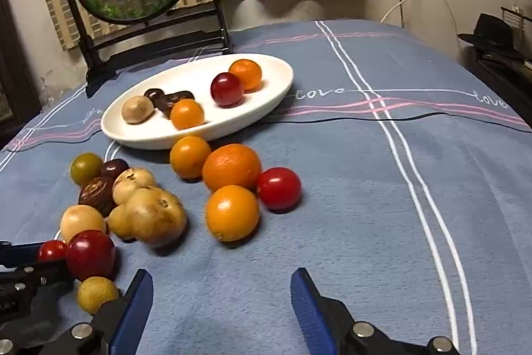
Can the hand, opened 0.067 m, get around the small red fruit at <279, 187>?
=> Yes
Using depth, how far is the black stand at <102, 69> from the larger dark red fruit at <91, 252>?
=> A straight line from the black stand at <102, 69> to the larger dark red fruit at <91, 252> would be 0.625 m long.
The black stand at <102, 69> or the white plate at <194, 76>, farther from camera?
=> Measured from the camera, the farther of the black stand at <102, 69> and the white plate at <194, 76> is the black stand.
